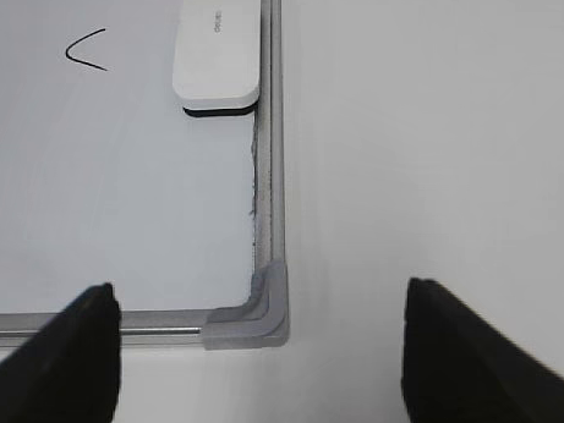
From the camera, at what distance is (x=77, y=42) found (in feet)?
1.464

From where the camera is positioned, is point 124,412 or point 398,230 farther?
point 398,230

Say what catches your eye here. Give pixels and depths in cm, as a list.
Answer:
- eraser (220, 45): 41.7 cm

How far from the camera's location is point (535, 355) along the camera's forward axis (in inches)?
11.73

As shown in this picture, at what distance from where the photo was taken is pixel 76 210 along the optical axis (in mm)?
357

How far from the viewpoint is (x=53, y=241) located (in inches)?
13.58

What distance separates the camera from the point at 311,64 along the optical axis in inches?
16.71

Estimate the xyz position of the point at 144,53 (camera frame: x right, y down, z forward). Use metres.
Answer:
(-0.101, -0.117, 0.437)

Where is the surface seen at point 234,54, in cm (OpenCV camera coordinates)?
(-3.3, -10.9, 41.2)

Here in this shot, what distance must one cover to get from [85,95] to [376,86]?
0.661 feet

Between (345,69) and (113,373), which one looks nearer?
(113,373)

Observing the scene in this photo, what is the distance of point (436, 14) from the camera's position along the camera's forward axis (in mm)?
449

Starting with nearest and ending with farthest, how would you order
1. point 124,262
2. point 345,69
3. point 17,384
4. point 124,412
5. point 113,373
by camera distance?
1. point 17,384
2. point 113,373
3. point 124,412
4. point 124,262
5. point 345,69

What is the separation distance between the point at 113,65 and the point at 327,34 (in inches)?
6.22

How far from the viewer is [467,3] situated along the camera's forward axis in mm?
455

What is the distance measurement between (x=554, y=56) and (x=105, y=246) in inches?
12.74

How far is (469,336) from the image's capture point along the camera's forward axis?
97mm

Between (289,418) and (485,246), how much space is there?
14.2 centimetres
